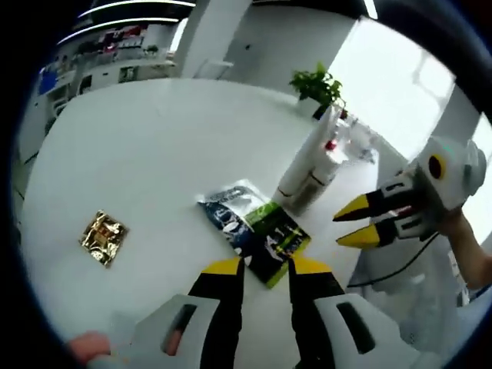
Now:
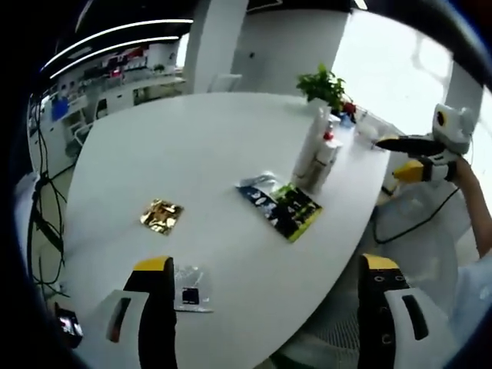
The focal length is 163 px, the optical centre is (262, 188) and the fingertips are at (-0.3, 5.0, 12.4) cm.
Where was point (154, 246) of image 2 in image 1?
[90, 280]
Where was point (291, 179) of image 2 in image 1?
[274, 196]
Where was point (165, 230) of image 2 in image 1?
[106, 259]
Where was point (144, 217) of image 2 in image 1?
[84, 237]
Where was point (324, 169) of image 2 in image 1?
[320, 189]
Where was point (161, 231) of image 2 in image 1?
[101, 260]
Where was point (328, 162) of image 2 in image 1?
[327, 181]
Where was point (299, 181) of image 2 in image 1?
[284, 200]
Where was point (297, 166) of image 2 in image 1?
[284, 181]
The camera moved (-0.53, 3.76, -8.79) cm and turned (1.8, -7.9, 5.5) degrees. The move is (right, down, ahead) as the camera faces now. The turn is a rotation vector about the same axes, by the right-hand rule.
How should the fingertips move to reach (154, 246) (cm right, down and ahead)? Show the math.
Match in image 1: (90, 280)
Lens distortion: too large to triangulate
Depth ≈ 19.5 cm
Right of the camera ≈ -16.3 cm
Down from the camera ≈ 8.7 cm
From the fingertips = (right, down, depth) - fingertips = (-16.3, 8.7, 19.5) - (-0.3, 5.0, 12.4) = (-16.0, 3.7, 7.1) cm
Between the fingers? no
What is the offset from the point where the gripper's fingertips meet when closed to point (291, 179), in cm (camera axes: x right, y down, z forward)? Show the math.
Match in image 1: (274, 196)
Lens distortion: small
Without the rotation = (274, 196) rotated by (-1.8, 7.9, -5.5) degrees = (298, 199)
Parallax in y = 199 - 179 = 20 px
Pixels from centre = 199 - 188 = 11 px
Depth = (focal length · move down - pixels from centre · move ahead) / parallax = (163 · 3.76 - 11 · (-8.79)) / 20 = (612.88 - (-96.69)) / 20 = 709.57 / 20 = 35.5 cm
Right of the camera ≈ 6.5 cm
Down from the camera ≈ -2.1 cm
From the fingertips = (right, down, depth) - fingertips = (6.5, -2.1, 35.5) - (-0.3, 5.0, 12.4) = (6.8, -7.1, 23.1) cm
Between the fingers? no
